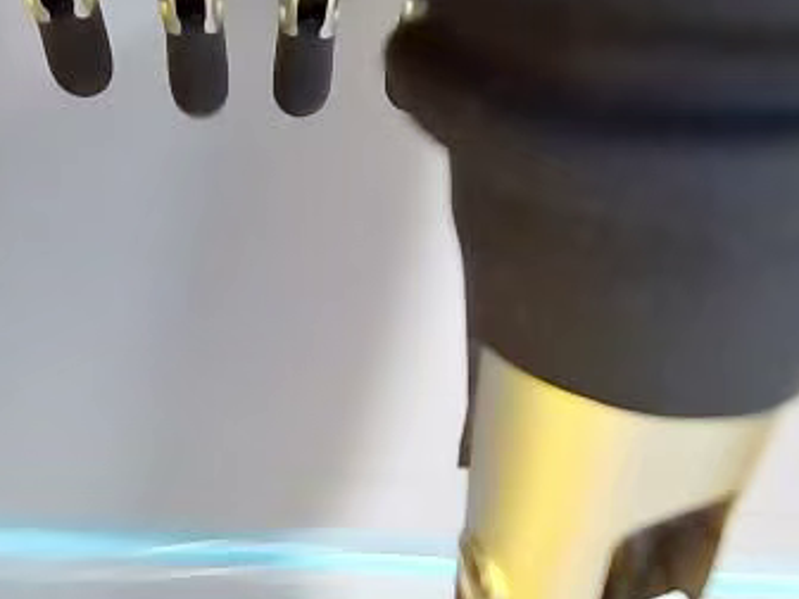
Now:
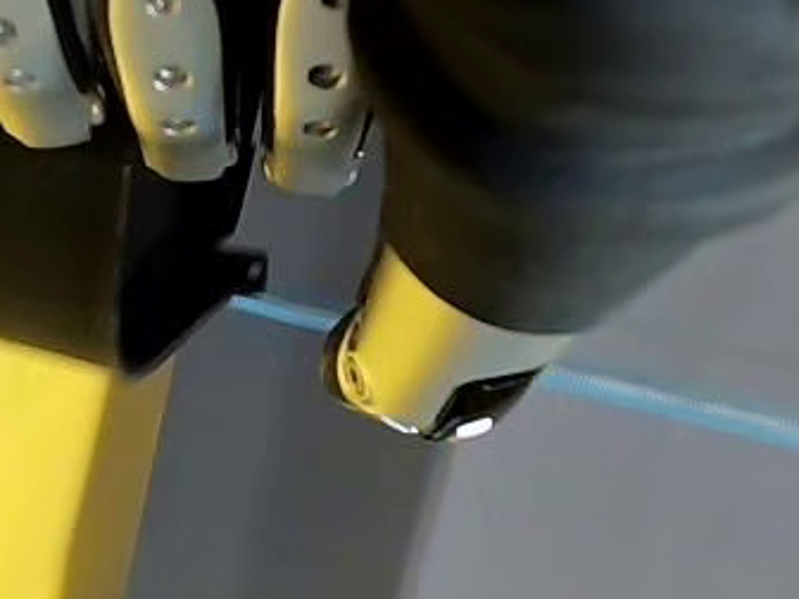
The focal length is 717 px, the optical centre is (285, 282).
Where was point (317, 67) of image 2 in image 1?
moved
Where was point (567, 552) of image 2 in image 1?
out of view
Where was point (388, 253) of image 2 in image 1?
on the gripper
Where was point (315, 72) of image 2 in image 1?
moved
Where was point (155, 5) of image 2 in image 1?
out of view
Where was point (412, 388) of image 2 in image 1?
moved
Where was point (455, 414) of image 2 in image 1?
on the gripper
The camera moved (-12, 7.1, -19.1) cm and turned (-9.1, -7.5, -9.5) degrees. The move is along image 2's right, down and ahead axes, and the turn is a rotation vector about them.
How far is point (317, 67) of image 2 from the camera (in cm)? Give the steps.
Match in image 1: it moved, so can't triangulate
Depth ~ 9.0 cm
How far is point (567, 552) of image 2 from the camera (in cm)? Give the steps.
Match in image 1: out of view, so can't triangulate
Depth ~ 73.7 cm
